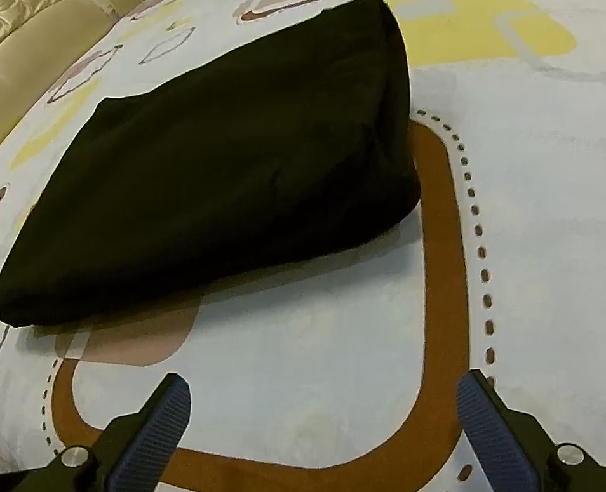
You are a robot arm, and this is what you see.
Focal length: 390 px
* **the pants at x=223, y=167 depth (from camera):** 7.8 inches
* **pixel x=189, y=47 distance from lens:** 21.4 inches
* **the pants at x=223, y=167 distance from pixel x=481, y=483:** 7.2 inches
* **more distant: pixel x=481, y=483 or pixel x=373, y=261:** Pixel x=373, y=261
* **pixel x=35, y=365 depth estimate:** 8.9 inches
